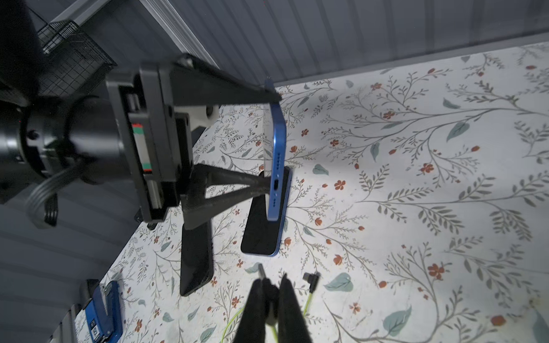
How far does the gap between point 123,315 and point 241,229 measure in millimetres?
298

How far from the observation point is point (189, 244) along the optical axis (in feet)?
1.350

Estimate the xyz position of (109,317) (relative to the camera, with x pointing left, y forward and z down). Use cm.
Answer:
(32.1, 40.7, 26.6)

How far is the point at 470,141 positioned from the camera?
0.251m

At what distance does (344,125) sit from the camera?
370mm

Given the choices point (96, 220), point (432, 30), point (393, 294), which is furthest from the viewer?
point (96, 220)

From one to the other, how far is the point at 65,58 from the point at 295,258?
59.3cm

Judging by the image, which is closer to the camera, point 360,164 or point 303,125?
point 360,164

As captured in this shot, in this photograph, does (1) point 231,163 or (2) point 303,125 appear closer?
(2) point 303,125

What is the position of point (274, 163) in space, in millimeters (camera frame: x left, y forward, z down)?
(0, 137, -4)

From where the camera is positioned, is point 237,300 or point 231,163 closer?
point 237,300

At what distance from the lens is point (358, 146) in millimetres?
332

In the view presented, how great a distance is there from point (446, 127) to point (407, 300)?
20.8 cm

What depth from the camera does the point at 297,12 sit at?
436 millimetres

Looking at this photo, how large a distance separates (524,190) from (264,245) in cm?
29.4

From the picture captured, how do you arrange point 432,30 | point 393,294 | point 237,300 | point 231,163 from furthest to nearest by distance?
point 231,163, point 432,30, point 237,300, point 393,294

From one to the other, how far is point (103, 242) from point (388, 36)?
0.802m

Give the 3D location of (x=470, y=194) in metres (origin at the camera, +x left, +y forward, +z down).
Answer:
(-0.209, 0.224, 0.024)

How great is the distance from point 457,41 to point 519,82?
0.131 metres

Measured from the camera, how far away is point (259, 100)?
141 millimetres

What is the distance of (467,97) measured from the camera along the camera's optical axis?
28.1 centimetres

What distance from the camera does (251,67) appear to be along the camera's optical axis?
0.637 metres

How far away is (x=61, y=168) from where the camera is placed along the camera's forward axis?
12.4cm
